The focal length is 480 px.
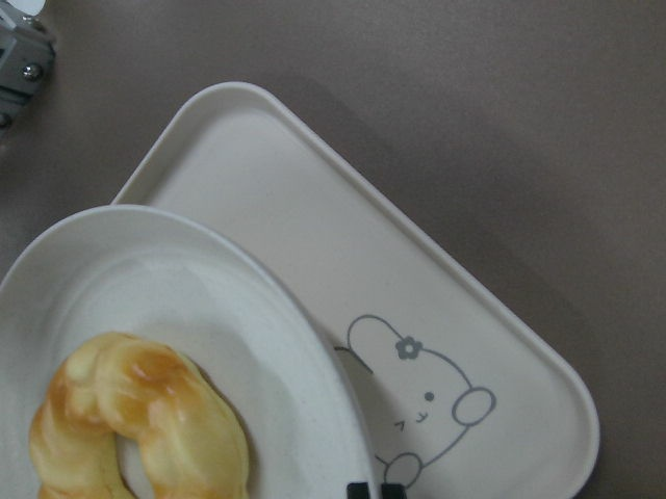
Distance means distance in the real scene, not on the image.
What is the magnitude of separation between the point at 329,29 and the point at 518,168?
100 mm

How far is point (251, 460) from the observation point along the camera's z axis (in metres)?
0.19

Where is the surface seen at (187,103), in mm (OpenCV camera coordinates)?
(-66, -65, 216)

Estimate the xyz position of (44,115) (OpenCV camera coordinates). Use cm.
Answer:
(-15.8, -7.2, 26.2)

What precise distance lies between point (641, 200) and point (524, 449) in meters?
0.10

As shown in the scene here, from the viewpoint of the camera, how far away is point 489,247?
7.40 inches

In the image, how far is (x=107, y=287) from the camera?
0.21m

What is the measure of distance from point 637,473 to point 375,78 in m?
0.18

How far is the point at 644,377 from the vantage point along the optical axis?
171 mm

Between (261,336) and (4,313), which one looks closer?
(261,336)

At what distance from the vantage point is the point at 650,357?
170 millimetres

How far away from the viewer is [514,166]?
0.606 feet

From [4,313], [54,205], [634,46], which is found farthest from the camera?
[54,205]

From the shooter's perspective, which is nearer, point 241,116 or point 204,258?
point 204,258

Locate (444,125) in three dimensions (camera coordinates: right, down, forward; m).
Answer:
(0.044, -0.049, 0.193)

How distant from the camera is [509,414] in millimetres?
184

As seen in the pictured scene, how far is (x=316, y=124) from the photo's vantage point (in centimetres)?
21.1

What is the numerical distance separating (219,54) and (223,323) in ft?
0.41

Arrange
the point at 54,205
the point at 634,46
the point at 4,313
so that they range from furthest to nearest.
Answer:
the point at 54,205 → the point at 4,313 → the point at 634,46

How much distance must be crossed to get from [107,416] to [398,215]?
131mm

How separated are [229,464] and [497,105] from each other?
0.554 feet

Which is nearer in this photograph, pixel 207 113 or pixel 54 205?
pixel 207 113

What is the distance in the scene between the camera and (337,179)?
0.677 feet
